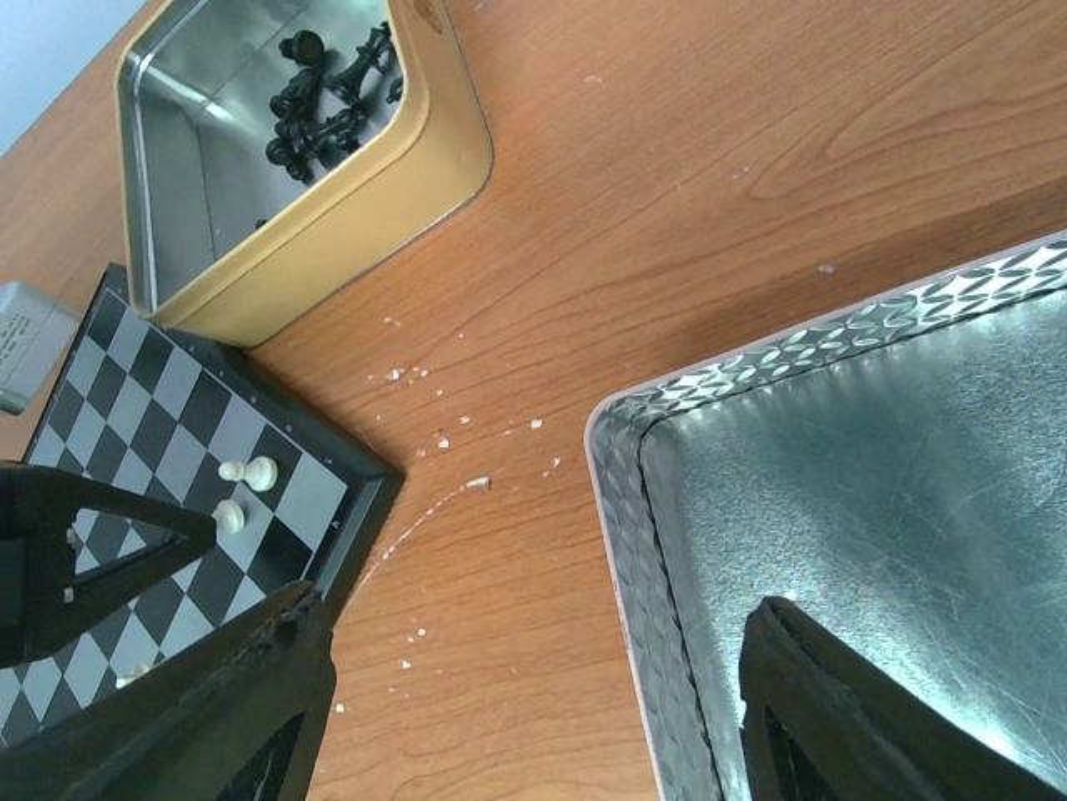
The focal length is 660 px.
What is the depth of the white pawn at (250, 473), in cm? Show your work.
Real size ≈ 2.5 cm
Edges: (219, 473), (277, 473)
Size in the image = 277 − 219 = 58 px
Distance from the camera = focal length × real size / size in the image = 660 × 2.5 / 58 = 28.4 cm
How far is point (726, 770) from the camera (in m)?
0.198
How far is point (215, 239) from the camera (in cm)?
37.7
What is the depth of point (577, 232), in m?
0.261
